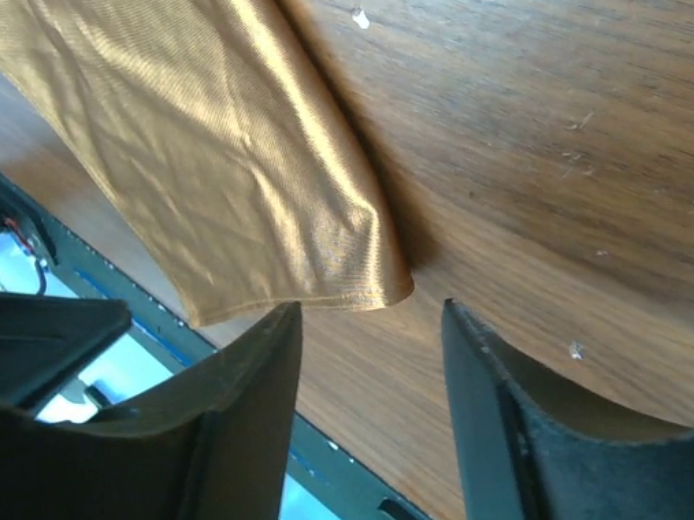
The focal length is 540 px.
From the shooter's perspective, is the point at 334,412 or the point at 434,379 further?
the point at 334,412

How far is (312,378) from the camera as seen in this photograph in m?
0.324

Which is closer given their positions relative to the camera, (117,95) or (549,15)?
(549,15)

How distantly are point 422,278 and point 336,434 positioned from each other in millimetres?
192

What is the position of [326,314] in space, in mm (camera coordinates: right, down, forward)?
(-10, 26, 263)

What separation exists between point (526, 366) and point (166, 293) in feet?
1.189

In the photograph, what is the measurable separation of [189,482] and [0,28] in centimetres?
33.9

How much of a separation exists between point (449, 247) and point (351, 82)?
6.2cm

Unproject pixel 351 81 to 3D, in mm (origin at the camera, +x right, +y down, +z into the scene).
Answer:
(1, -55, 165)

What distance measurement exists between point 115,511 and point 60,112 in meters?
0.339

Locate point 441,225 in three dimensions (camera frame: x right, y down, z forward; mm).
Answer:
(31, -11, 175)

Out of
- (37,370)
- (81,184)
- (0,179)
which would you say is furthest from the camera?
(0,179)

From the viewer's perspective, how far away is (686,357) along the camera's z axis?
5.62 inches

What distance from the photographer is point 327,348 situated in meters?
0.286

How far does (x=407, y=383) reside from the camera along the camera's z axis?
0.828 ft

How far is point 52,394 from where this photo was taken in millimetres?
317

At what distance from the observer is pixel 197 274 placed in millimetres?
343

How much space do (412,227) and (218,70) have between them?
96 mm

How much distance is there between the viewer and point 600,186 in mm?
130

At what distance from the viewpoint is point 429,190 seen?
170 mm

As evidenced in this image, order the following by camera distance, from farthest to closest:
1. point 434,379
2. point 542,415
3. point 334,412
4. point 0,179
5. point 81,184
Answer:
point 0,179 > point 81,184 > point 334,412 > point 434,379 > point 542,415

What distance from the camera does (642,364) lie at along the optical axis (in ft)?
0.505

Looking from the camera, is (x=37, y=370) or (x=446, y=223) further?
(x=37, y=370)
